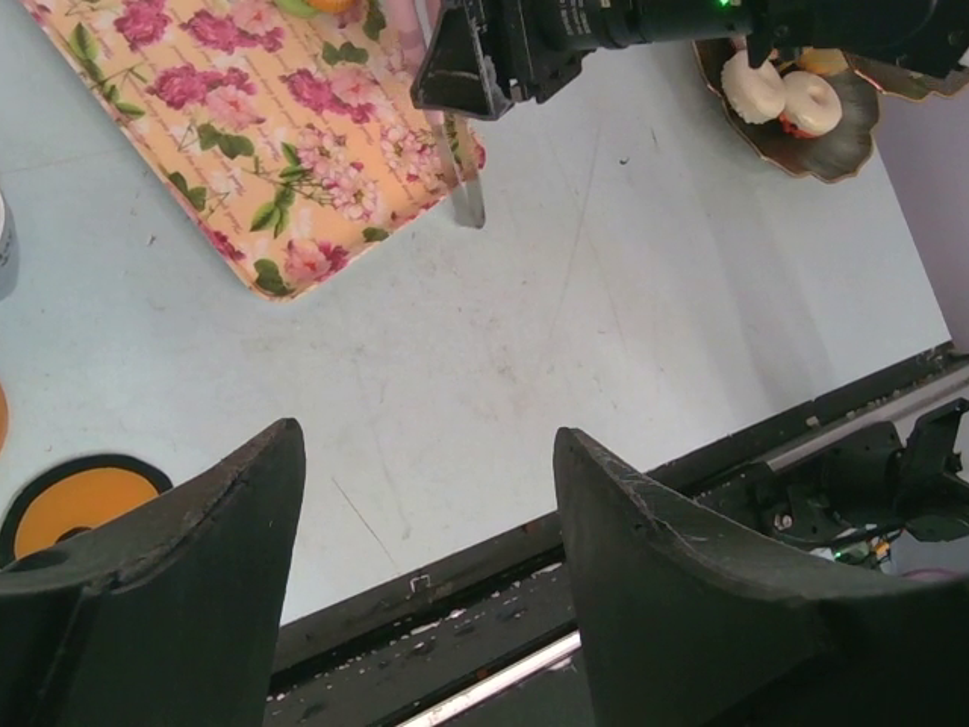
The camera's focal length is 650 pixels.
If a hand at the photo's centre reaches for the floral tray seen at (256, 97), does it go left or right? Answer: left
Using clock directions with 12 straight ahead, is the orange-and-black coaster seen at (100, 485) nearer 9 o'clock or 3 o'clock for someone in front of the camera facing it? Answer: 3 o'clock
